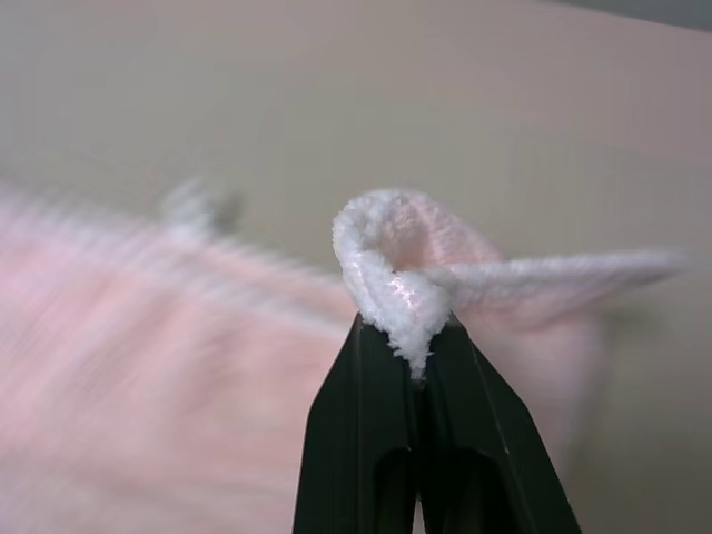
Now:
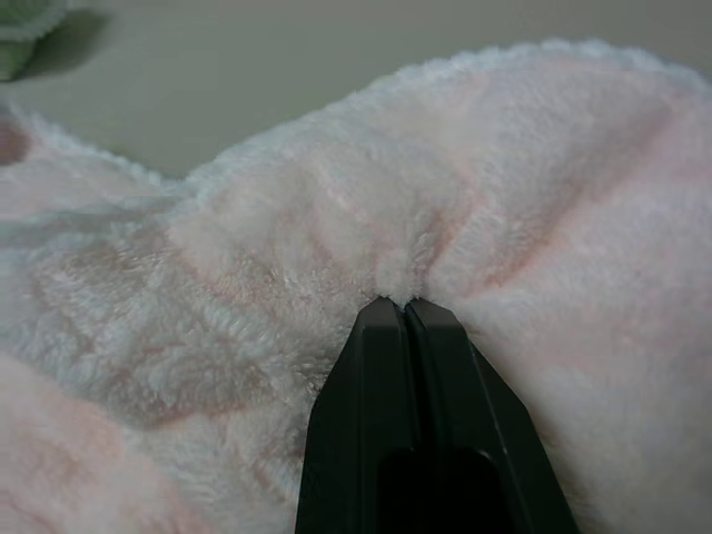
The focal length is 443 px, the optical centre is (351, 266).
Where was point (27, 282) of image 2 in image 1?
out of view
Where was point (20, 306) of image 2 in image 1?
out of view
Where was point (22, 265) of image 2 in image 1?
out of view
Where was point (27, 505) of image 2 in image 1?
out of view
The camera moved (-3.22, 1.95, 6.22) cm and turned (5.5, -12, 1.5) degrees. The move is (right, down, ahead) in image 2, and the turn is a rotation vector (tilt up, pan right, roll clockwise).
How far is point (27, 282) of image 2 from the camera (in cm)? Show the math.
In image 1: out of view, so can't triangulate
Estimated depth: about 7.4 cm
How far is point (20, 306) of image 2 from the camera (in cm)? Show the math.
In image 1: out of view, so can't triangulate
Estimated depth: about 7.4 cm
